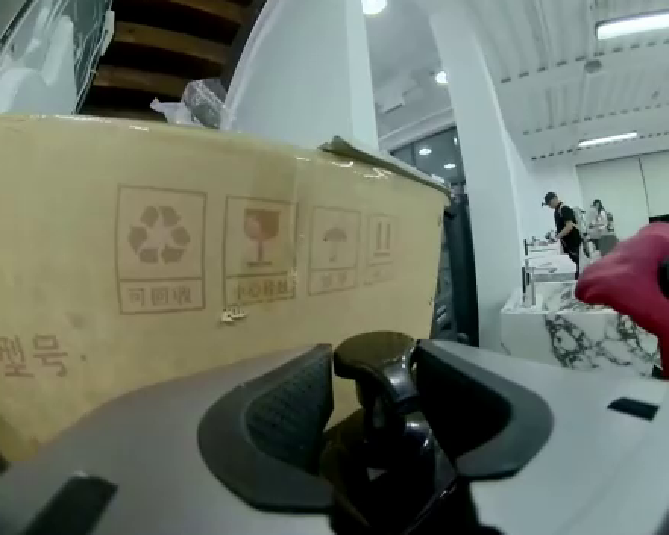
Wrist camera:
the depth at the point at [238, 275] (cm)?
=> Approximately 14.4 cm.
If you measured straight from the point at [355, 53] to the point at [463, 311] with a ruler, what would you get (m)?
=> It comes to 1.332 m.
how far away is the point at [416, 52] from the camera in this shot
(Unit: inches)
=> I'd say 91.1 in.
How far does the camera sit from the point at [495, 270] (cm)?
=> About 98.2 cm.
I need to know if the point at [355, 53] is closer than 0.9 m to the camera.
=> yes
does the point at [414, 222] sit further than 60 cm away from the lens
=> no
